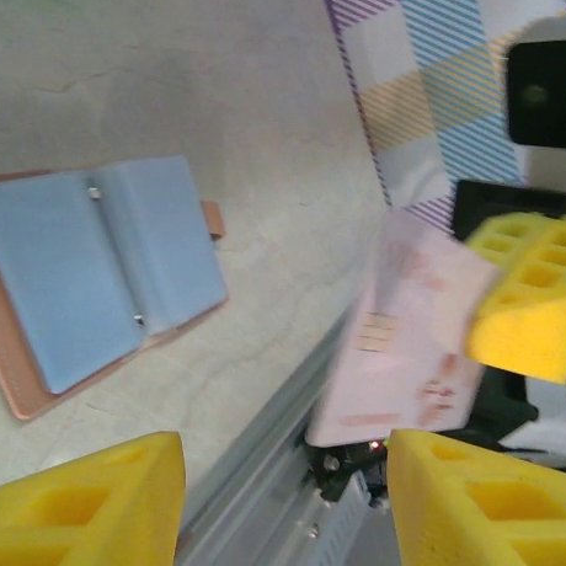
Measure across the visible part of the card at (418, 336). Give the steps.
Physical size: about 5.4 cm
Edges: (383, 436), (453, 238)
Size in pixels = sqrt((453 - 383)^2 + (436 - 238)^2) = 210 px
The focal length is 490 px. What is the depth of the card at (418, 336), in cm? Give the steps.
Depth = focal length * physical size / size in pixels = 490 * 5.4 / 210 = 12.6 cm
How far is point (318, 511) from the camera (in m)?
0.38
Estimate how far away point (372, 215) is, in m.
0.61
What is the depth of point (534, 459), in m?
0.38
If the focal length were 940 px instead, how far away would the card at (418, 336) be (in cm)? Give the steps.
Depth = focal length * physical size / size in pixels = 940 * 5.4 / 210 = 24.2 cm
